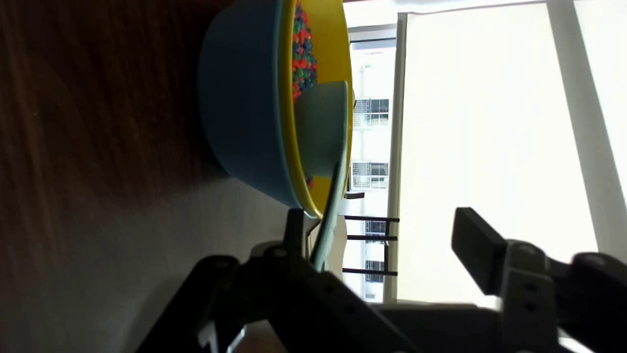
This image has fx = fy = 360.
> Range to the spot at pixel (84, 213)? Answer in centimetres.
14.9 cm
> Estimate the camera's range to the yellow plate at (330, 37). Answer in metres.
0.341 m
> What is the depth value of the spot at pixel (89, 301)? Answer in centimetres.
15.4 cm
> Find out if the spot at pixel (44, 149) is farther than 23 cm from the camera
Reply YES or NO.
NO
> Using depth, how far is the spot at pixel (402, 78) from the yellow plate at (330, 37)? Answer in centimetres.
137.7 cm
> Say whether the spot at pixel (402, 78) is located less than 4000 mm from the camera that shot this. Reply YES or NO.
YES
